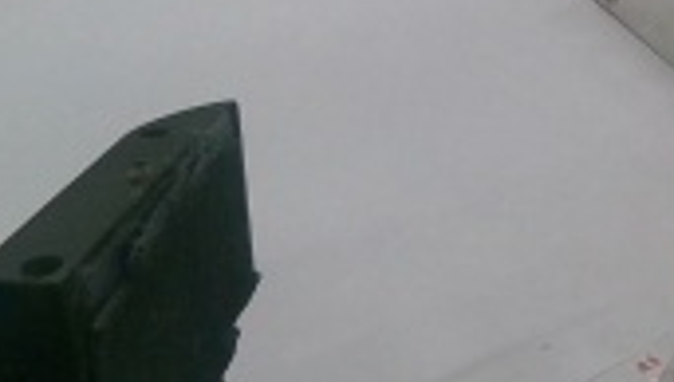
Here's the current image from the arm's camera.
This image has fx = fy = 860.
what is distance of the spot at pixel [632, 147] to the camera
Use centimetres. 33.0 centimetres.
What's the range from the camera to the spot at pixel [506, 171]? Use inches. 12.3 inches.
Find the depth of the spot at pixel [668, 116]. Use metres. 0.348 metres.
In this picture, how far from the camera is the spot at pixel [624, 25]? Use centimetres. 39.3 centimetres.
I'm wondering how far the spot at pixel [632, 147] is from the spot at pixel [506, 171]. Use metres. 0.059 metres.
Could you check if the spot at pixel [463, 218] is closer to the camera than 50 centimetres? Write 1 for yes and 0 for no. 1
